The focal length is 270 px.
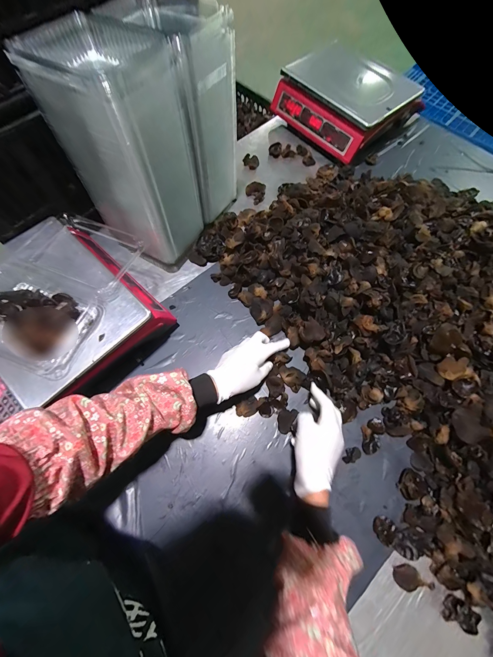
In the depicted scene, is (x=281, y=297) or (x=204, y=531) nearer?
(x=204, y=531)

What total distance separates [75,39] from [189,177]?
218mm

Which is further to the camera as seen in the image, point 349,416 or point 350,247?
point 350,247

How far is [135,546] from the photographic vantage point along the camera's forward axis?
402mm

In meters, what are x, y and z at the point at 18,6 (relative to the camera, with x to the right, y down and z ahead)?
(-0.326, -0.461, 0.380)

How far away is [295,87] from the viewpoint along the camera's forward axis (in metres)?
0.67

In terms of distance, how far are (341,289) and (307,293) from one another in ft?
0.20

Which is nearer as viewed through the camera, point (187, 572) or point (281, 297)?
point (187, 572)

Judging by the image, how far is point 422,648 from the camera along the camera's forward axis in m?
0.36

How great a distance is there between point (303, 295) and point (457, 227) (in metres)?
0.33

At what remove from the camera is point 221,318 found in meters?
0.54

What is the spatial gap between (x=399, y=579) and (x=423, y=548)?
0.06 metres

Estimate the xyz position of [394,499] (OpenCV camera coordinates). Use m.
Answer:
(0.239, 0.276, 0.429)

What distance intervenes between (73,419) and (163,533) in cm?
24.5

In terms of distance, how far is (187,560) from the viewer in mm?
399

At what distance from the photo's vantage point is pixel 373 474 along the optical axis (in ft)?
1.45

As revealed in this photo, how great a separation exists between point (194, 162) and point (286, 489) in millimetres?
575

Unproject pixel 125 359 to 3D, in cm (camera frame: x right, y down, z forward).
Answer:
(-20.6, 5.3, 45.2)

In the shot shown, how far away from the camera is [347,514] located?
423 millimetres

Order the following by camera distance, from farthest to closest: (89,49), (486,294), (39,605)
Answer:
(486,294) > (89,49) > (39,605)

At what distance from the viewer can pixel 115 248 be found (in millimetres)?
594

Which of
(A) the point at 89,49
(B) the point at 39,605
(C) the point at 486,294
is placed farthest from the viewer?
(C) the point at 486,294

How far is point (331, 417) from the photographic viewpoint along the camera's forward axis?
0.39 metres
